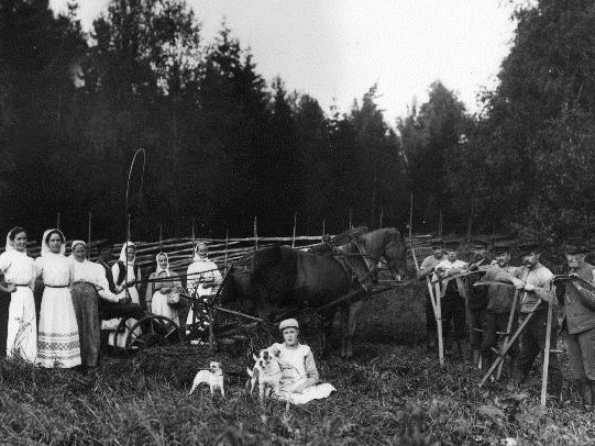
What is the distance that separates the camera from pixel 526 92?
2431 cm

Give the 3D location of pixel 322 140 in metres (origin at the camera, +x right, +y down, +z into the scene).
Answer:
(1.51, -4.95, 39.44)

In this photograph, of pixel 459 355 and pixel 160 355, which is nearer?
pixel 160 355

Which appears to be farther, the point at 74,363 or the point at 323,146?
the point at 323,146

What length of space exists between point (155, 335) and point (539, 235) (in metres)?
13.8

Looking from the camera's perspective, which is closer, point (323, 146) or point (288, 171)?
point (288, 171)

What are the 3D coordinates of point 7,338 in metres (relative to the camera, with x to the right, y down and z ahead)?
(-3.52, 1.41, 8.04)

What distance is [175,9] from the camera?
2321 cm

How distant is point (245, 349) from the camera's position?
8.08 m

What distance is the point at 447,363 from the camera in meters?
8.63

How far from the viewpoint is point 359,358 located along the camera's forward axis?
10.1 meters

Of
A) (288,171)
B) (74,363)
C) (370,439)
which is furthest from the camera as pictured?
(288,171)

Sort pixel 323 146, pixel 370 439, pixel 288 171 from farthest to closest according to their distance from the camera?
pixel 323 146, pixel 288 171, pixel 370 439

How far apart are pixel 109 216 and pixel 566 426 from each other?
62.4ft

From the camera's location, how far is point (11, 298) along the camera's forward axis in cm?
802

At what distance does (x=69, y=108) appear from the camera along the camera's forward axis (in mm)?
22580

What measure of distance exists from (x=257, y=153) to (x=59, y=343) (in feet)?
67.2

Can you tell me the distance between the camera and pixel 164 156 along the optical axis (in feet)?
73.3

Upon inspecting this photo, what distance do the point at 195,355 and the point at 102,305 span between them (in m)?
2.49

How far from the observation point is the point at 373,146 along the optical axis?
45106 millimetres

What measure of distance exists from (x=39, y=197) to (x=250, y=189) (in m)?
8.07

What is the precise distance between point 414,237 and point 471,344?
14.1 meters

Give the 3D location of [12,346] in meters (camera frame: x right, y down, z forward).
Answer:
(-3.37, 1.46, 7.83)
